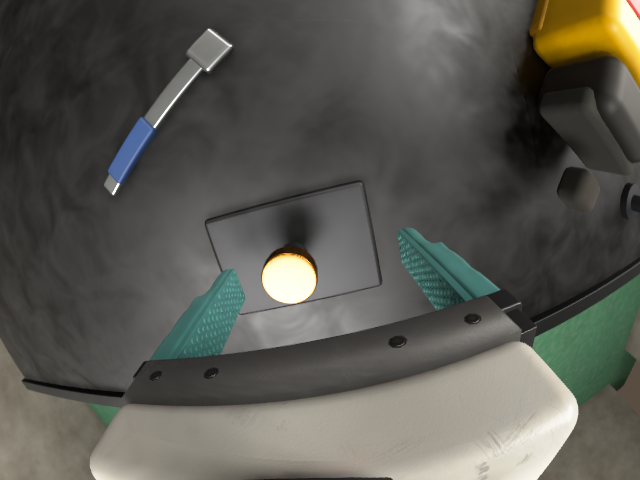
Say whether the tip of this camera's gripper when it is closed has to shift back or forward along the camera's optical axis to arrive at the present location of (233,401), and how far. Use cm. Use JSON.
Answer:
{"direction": "back", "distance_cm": 12.8}

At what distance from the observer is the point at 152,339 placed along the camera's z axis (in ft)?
0.837

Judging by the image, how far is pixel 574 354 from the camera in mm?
1326

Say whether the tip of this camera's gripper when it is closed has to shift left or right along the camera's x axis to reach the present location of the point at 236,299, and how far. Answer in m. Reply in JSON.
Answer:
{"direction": "left", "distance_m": 0.053}

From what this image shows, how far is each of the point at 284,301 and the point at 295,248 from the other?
0.036m

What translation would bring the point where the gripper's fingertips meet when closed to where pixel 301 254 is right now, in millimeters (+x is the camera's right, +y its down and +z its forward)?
(-10, -8, -11)

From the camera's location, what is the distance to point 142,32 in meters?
0.165

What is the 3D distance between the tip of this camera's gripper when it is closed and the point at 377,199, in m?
0.074

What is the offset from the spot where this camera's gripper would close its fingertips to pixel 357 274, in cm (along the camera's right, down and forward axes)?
(3.1, 1.0, 4.0)

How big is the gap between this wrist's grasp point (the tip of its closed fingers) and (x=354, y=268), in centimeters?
4.8

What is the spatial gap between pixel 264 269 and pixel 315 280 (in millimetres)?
33

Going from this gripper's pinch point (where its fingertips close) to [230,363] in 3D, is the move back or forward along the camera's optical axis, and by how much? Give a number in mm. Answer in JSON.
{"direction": "back", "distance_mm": 114}

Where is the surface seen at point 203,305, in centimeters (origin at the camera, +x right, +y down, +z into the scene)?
(-6.1, 3.4, 13.6)

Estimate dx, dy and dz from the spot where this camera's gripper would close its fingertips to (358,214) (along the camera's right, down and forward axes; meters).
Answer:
(0.030, -0.037, 0.025)

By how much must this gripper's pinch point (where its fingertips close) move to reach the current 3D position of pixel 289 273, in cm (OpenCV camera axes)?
(-1.8, 0.4, -0.9)

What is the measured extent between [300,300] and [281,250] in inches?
1.38

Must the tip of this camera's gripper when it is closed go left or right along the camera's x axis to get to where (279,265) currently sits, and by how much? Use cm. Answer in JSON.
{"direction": "left", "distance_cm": 2.4}

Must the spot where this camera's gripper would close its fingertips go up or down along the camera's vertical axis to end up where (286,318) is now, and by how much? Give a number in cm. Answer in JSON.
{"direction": "down", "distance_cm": 5.3}

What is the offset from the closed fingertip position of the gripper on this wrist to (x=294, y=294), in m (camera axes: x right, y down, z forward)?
(-0.015, 0.018, -0.005)

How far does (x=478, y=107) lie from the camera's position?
0.629ft
